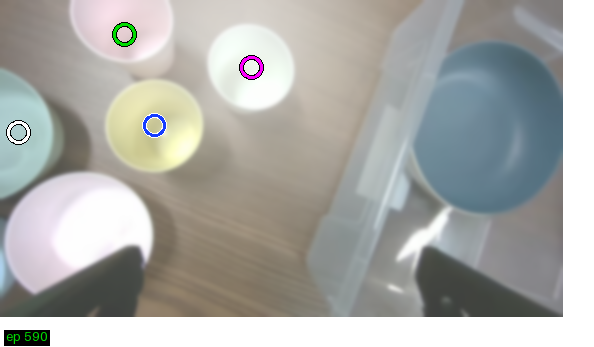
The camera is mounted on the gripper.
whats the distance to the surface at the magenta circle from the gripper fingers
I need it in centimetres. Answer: 27.4 centimetres
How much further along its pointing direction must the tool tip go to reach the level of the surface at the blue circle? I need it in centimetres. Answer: 22.4 centimetres
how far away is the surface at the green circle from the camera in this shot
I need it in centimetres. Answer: 30.4 centimetres
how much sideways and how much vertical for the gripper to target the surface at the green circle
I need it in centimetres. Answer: left 16.9 centimetres, then up 5.8 centimetres
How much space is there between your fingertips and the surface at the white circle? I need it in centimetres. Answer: 33.2 centimetres
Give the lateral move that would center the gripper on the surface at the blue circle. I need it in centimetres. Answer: left 13.9 centimetres
